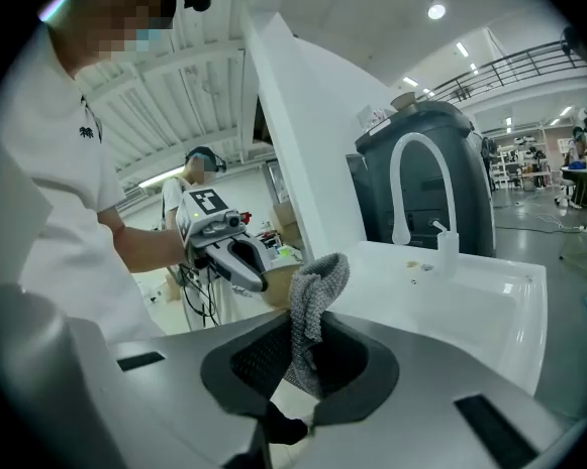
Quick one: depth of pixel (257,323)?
8.4cm
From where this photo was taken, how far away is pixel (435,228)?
49.9cm
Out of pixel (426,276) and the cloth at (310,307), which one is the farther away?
pixel (426,276)
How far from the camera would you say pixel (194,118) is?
169.8cm
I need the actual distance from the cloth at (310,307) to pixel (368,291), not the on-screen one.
44.9cm
